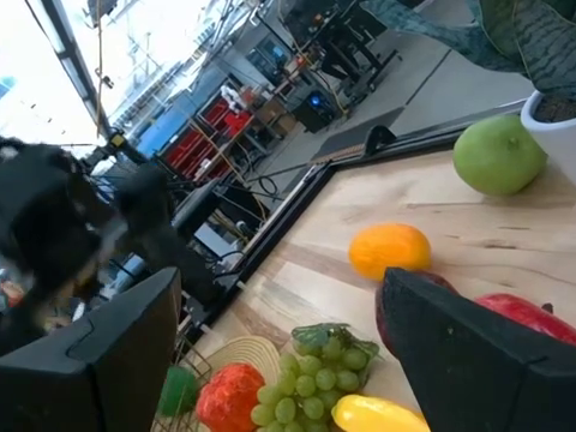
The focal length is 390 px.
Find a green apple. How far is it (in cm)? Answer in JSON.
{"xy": [501, 157], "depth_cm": 33.6}
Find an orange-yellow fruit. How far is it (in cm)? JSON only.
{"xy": [391, 245], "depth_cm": 37.4}
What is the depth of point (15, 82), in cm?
352.0
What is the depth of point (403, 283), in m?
0.094
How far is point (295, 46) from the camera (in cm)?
482.0
